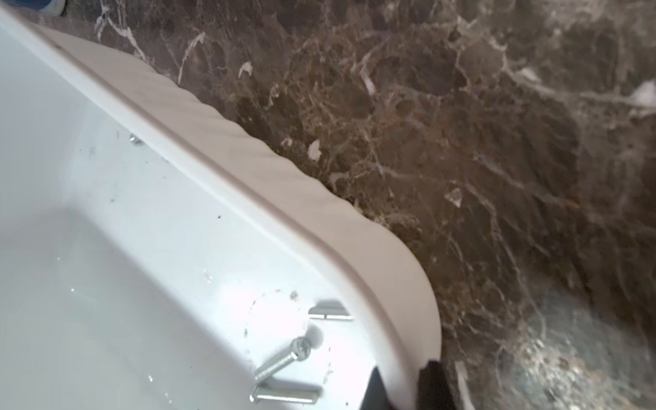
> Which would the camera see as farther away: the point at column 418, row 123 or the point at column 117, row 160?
The point at column 117, row 160, by depth.
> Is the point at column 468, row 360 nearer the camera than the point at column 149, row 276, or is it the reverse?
The point at column 468, row 360.
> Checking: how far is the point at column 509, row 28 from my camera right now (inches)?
It's roughly 4.1 in from the lens.
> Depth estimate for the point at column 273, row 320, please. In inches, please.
Somewhere near 6.7 in.
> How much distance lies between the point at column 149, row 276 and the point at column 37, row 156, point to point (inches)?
About 3.1 in, straight-line.
